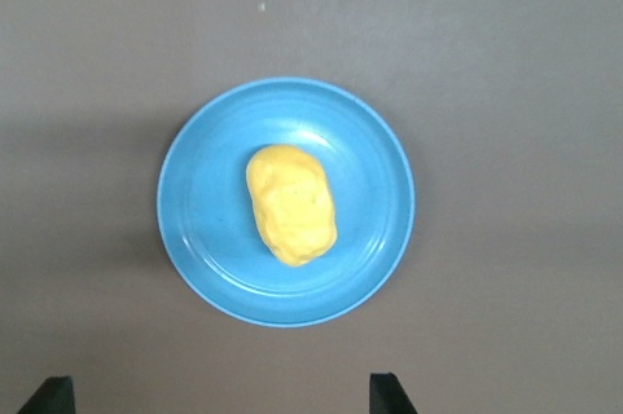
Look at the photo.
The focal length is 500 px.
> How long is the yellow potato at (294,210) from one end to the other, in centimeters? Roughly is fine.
That's around 9 centimeters.
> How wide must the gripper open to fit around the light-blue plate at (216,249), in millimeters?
My estimate is 193 millimeters.
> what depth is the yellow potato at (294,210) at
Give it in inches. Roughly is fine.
14 inches, roughly.
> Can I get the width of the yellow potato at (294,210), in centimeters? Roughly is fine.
Probably around 6 centimeters.
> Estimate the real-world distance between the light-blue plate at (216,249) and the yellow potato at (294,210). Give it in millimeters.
Estimated: 88 millimeters.
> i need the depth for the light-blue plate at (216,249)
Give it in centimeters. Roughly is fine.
Looks like 41 centimeters.
